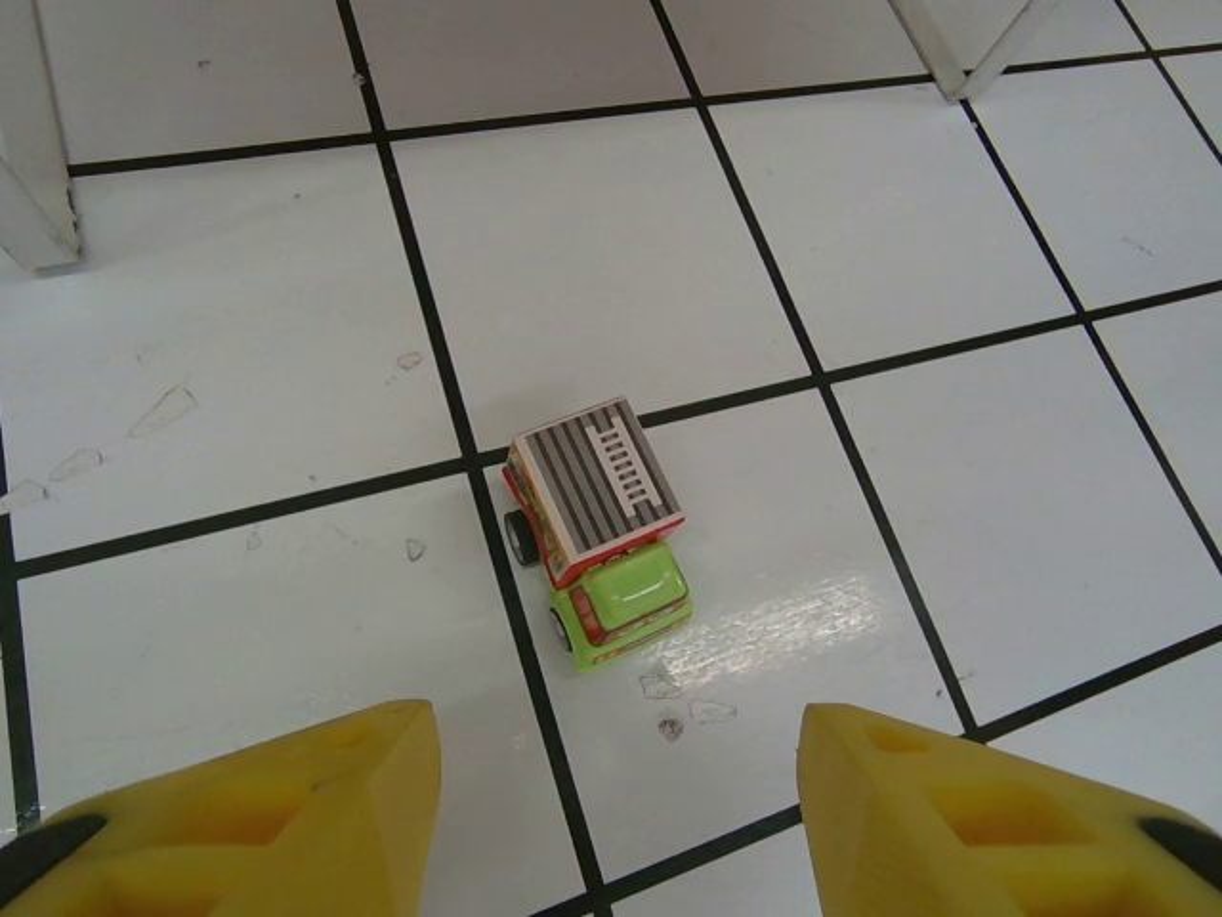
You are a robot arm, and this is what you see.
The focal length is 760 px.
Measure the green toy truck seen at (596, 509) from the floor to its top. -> 1.4 inches
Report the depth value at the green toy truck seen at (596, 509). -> 5.8 inches
